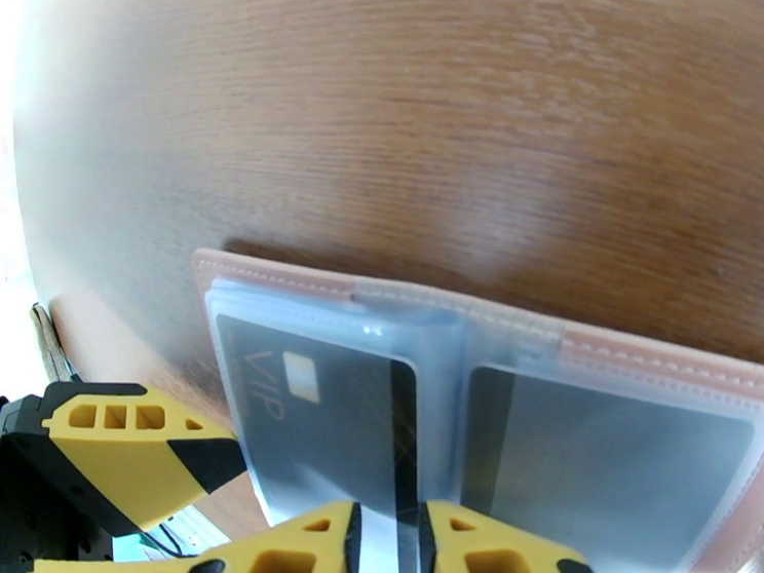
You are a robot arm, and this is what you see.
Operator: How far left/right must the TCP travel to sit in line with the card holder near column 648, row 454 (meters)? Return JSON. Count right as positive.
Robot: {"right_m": 0.042}
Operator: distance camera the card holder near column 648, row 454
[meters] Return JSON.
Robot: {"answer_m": 0.064}
